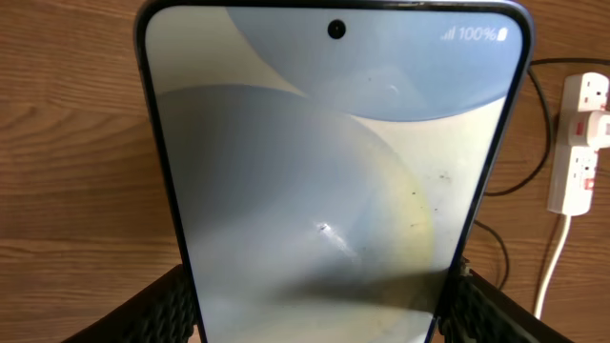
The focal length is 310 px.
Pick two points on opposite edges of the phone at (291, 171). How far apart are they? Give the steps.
Actual span ≈ 7.5 cm
Opposite edges: (163, 171), (489, 171)
Span in pixels = 489 - 163 = 326 px
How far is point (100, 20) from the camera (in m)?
0.284
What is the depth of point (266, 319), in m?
0.095
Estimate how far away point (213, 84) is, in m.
0.062
